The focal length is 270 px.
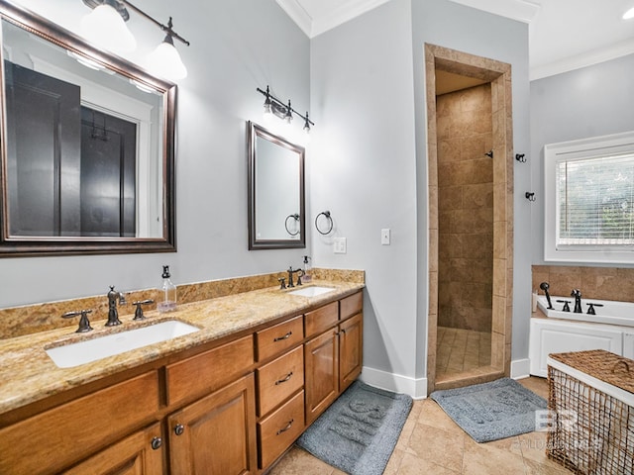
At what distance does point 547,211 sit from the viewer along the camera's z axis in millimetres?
2885

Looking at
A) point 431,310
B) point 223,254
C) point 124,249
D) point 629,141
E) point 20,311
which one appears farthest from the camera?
point 629,141

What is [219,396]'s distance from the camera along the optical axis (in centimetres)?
104

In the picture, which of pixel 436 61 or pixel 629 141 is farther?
pixel 629 141

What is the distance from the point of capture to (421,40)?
2055mm

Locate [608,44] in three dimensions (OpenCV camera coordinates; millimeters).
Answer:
(2812, -1867, 2623)

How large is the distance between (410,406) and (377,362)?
362 millimetres

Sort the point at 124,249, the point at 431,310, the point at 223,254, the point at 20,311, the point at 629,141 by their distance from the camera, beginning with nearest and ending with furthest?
the point at 20,311 < the point at 124,249 < the point at 223,254 < the point at 431,310 < the point at 629,141

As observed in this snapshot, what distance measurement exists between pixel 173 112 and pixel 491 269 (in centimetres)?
343

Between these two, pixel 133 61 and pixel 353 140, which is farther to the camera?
pixel 353 140

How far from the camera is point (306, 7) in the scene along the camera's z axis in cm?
229

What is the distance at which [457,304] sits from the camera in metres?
3.37

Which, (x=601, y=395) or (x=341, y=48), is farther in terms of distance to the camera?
(x=341, y=48)

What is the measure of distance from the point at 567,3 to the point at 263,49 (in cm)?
250

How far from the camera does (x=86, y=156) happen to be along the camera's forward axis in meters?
1.16

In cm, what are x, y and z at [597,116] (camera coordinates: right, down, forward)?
(280, -121, 271)

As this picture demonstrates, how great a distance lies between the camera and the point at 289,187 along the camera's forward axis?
2.26 m

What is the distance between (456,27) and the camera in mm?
2156

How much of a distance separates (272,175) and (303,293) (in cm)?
93

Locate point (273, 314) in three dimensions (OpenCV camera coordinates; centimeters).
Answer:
(-20, 36, 129)

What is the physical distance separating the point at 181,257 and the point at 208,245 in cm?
18

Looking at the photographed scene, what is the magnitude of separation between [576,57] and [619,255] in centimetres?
203

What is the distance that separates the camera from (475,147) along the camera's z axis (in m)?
3.23
